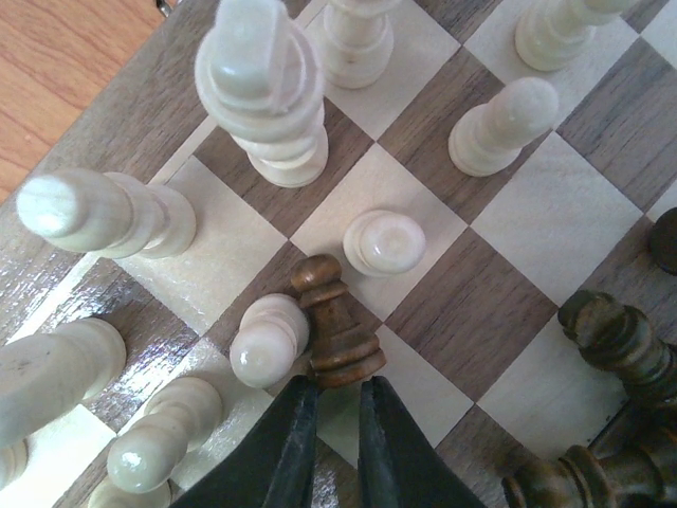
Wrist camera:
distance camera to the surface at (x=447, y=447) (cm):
10
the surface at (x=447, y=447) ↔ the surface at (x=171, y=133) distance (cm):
10
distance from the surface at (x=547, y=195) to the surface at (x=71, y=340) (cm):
11
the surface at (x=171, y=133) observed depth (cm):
10
